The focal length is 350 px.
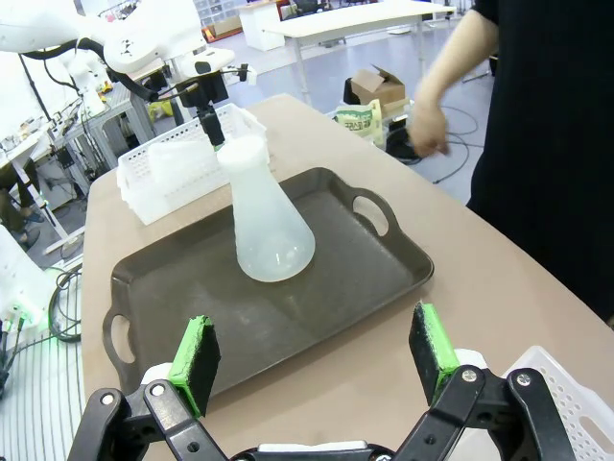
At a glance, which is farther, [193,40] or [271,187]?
[193,40]

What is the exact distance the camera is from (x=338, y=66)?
3604mm

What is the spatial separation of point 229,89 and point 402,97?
233.9 centimetres

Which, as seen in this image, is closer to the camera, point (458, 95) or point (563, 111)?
point (563, 111)

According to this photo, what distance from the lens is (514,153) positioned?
423 mm

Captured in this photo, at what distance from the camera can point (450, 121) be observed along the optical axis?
2335mm

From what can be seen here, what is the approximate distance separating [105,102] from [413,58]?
3208 millimetres

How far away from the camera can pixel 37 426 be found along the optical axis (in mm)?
473

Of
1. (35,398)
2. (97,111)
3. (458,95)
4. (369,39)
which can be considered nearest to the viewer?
(35,398)

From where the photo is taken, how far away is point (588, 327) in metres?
0.303

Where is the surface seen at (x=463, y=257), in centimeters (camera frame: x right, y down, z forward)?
(19.8, 2.5, 41.5)

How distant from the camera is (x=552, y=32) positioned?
0.914 feet

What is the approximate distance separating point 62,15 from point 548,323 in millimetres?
843

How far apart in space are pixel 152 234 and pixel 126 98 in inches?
75.43

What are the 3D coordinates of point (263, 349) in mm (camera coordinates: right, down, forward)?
(-51, 125, 379)

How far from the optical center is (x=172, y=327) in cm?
42.2

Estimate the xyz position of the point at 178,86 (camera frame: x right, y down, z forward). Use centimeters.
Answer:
(-22.5, -26.3, 54.1)

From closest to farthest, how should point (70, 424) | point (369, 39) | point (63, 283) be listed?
point (70, 424), point (63, 283), point (369, 39)

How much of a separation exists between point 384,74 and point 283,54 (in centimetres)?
277.3

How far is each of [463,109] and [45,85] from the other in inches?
126.19

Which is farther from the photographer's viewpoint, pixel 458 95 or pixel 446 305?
pixel 458 95

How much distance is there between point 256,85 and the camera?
3.624m

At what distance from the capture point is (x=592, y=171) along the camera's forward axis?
0.309 m
